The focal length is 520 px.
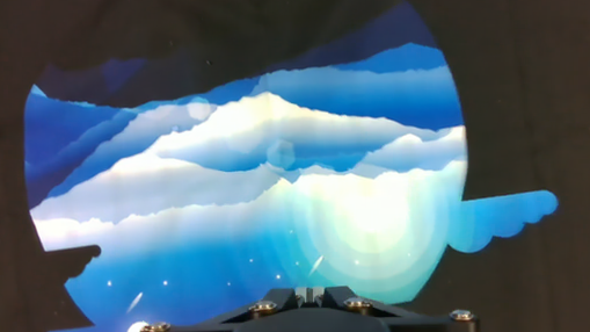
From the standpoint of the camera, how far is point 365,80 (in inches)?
17.10

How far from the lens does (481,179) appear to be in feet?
1.427

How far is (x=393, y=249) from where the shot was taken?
433mm

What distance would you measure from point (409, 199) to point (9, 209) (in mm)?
326

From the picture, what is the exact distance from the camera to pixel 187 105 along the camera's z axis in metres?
0.433

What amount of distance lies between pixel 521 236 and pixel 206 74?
294mm

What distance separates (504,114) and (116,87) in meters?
0.323

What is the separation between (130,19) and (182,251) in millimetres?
194

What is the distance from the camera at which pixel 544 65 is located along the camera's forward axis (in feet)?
1.432

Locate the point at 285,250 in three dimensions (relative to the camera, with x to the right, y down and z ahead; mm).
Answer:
(-8, 69, 431)

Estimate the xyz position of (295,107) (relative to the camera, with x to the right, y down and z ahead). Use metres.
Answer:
(0.000, -0.049, 0.433)

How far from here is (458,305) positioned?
433 mm

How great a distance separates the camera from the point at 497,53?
0.436 m

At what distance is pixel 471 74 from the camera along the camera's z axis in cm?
43.6

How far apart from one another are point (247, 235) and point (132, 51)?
17.7cm

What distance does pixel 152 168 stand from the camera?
432 mm

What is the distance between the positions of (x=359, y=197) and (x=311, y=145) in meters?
0.059

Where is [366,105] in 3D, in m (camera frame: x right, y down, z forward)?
(0.060, -0.051, 0.434)
